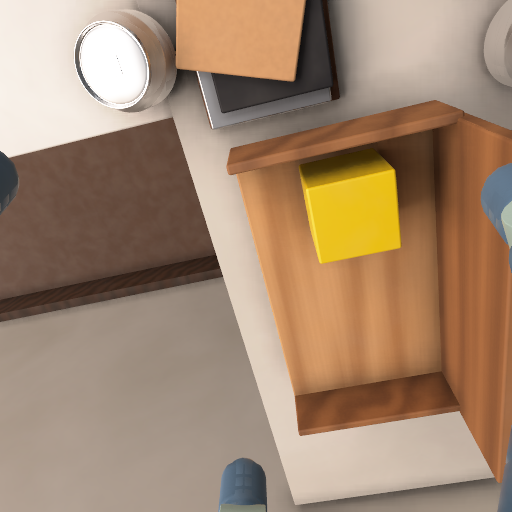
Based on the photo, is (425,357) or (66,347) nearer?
(425,357)

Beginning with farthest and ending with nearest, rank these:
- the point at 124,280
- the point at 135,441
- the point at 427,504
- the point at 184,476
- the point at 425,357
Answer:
the point at 124,280 > the point at 135,441 > the point at 184,476 > the point at 427,504 > the point at 425,357

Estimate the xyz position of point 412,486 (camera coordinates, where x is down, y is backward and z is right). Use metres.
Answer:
(0.326, -0.597, 0.221)

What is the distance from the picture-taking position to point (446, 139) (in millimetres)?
300

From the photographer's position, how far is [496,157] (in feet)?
0.770

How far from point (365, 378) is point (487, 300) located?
0.189m

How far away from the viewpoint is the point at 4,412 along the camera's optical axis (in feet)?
3.172

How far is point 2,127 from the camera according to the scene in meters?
0.375

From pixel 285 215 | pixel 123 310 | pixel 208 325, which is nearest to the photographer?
pixel 285 215

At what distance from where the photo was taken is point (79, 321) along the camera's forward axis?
49.21 inches

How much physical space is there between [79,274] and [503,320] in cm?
135.0

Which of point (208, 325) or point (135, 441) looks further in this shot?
point (208, 325)

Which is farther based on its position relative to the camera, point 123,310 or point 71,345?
point 123,310

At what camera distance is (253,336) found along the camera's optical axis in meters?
0.472

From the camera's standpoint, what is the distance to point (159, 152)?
1.207 meters

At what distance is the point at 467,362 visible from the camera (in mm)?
352

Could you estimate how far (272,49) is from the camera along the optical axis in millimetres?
308

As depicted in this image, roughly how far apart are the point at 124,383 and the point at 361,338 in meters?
0.706

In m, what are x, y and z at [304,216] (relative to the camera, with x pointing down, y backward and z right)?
(-0.033, -0.356, 0.041)

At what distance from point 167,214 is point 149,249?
13.9 centimetres

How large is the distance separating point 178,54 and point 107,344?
37.31 inches

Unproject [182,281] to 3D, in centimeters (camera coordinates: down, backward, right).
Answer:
(7.8, -129.2, -22.5)

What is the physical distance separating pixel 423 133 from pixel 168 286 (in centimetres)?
107.1
